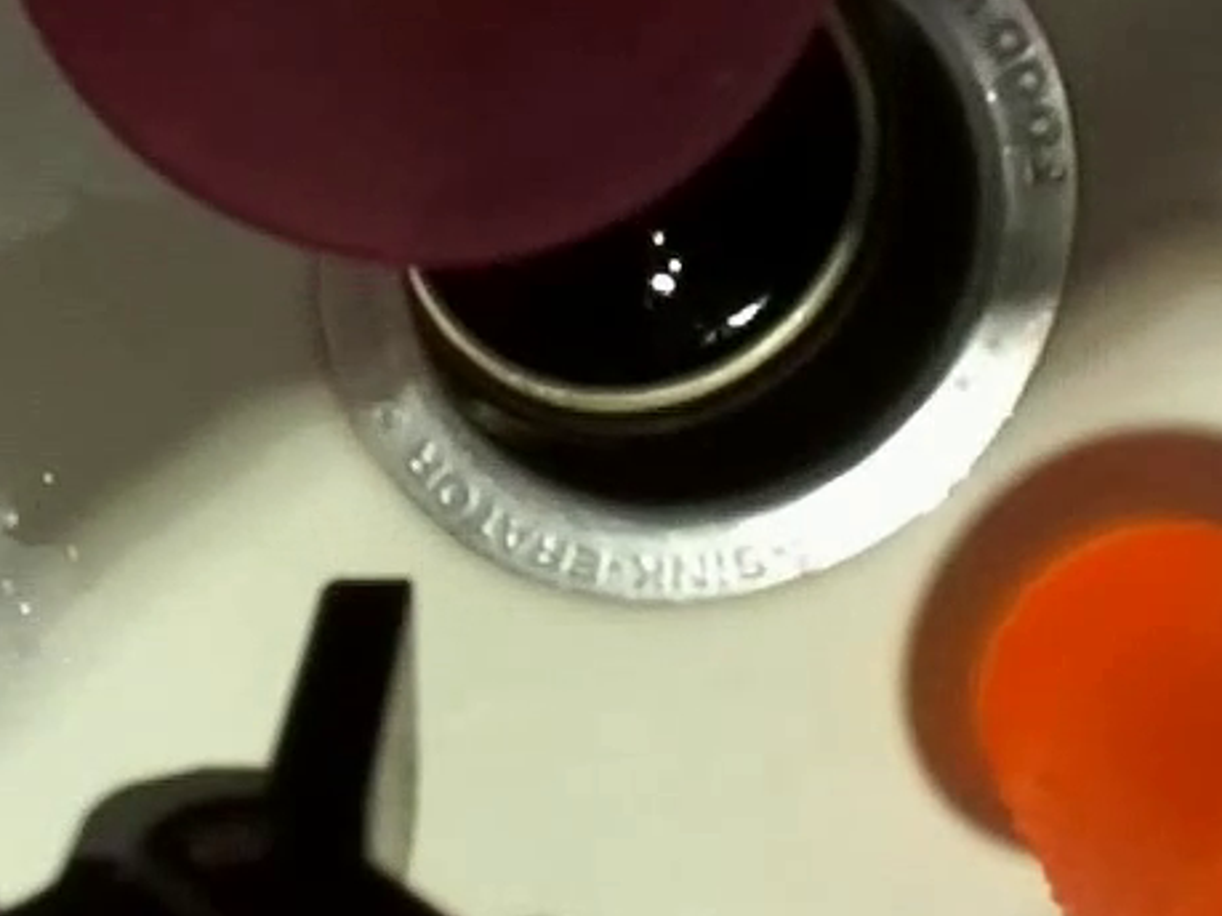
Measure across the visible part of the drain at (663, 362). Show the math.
Actual span ~ 10.8 cm
Endpoints: (438, 519), (1062, 86)
Span in pixels = sqrt((1062 - 438)**2 + (519 - 86)**2) = 760 px
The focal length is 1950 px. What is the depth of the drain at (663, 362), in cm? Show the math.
Distance from the camera = focal length * actual span / span in pixels = 1950 * 10.8 / 760 = 27.7 cm
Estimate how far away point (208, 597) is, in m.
0.276
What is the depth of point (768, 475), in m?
0.291
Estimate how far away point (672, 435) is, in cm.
28.5
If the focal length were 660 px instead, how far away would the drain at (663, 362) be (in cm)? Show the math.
Distance from the camera = focal length * actual span / span in pixels = 660 * 10.8 / 760 = 9.4 cm
